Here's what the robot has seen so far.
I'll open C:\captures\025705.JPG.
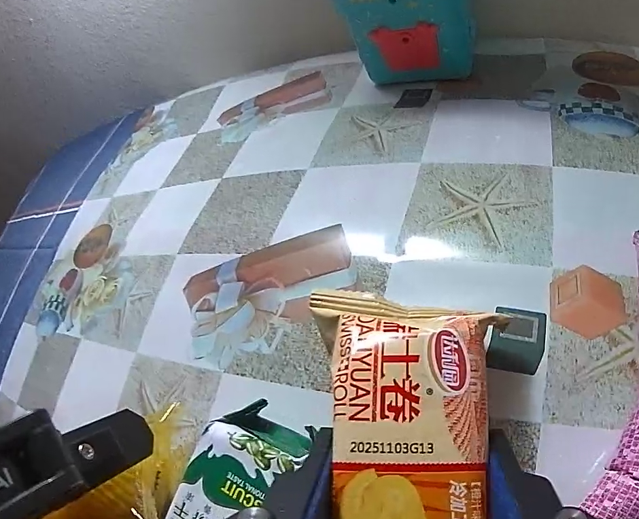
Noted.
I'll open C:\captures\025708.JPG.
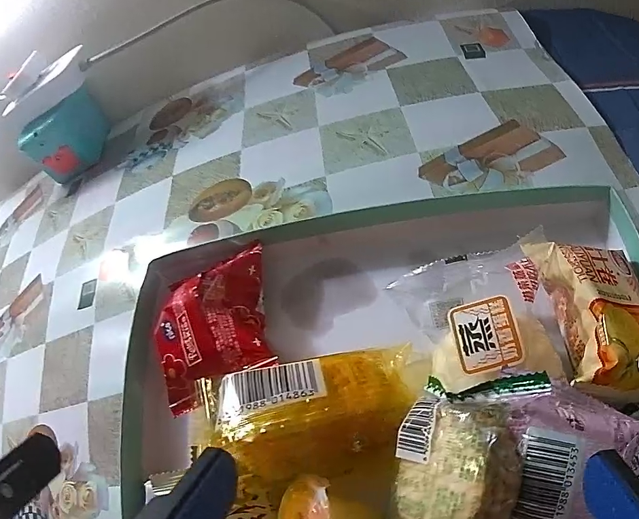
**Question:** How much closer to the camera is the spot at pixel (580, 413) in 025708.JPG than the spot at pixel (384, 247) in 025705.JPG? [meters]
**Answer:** 0.066 m

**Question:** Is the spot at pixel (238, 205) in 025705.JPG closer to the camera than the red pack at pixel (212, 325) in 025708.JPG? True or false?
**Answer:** false

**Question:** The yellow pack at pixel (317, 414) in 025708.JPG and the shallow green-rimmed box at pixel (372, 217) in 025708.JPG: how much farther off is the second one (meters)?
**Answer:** about 0.078 m

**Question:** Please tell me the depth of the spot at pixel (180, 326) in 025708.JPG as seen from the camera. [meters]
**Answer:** about 0.211 m

